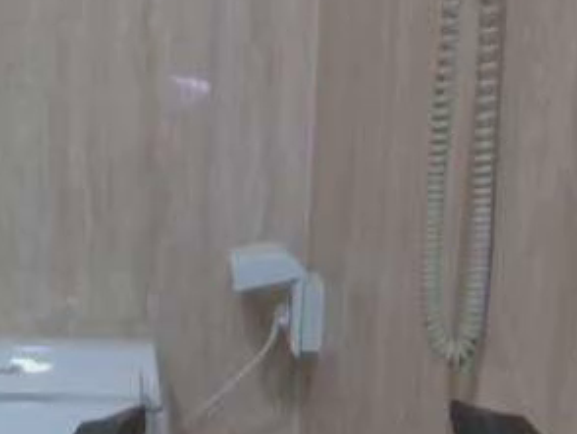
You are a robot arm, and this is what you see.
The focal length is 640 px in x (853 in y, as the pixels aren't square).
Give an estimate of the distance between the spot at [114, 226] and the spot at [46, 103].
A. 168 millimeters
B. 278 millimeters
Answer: A.
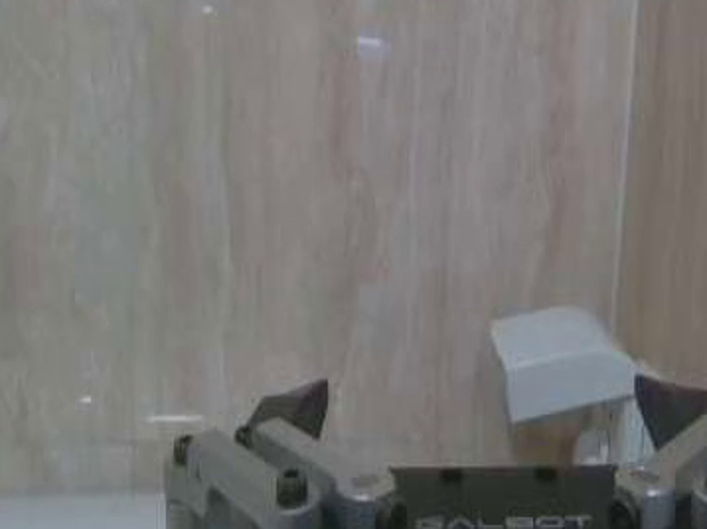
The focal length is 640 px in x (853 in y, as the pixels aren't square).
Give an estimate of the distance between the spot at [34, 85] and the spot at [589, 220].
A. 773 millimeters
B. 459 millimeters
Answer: B.
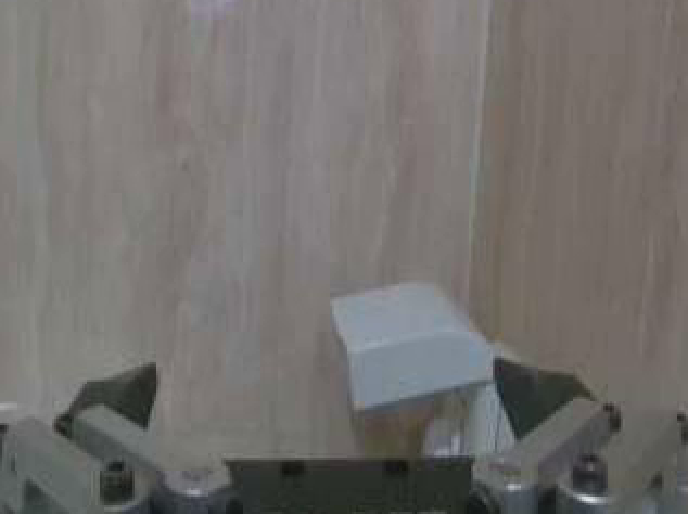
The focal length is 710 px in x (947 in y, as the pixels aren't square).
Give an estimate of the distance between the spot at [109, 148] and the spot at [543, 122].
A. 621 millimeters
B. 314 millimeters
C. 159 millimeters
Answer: B.
